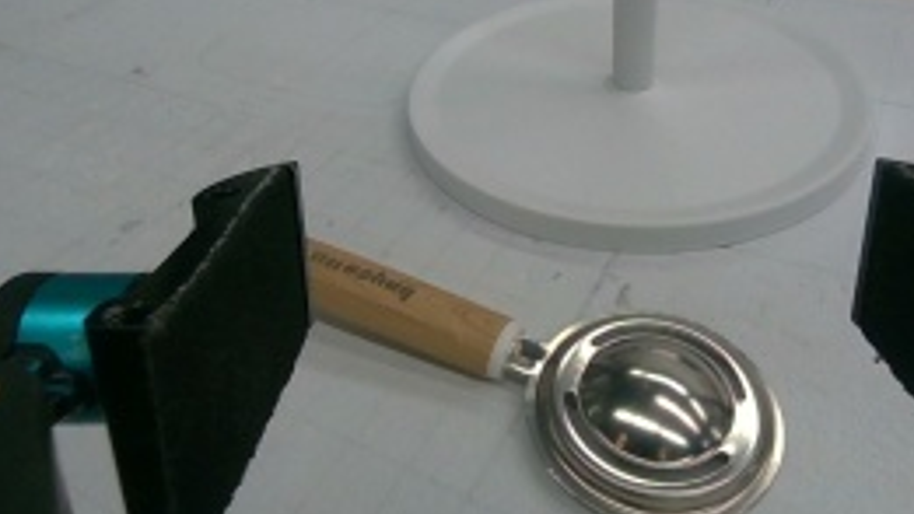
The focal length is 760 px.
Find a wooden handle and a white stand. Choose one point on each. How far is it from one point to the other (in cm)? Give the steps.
Wooden handle: at (372, 298), depth ≈ 23.8 cm
White stand: at (621, 152), depth ≈ 30.6 cm
Offset in the image plane ≈ 10.1 cm
Depth offset = 30.6 − 23.8 = 6.8 cm
Distance = √(offset in the image plane² + depth offset²) = √(10.1² + 6.8²) = 12.2 cm
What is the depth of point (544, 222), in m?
0.279
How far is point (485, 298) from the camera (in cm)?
26.1
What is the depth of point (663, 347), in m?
0.235
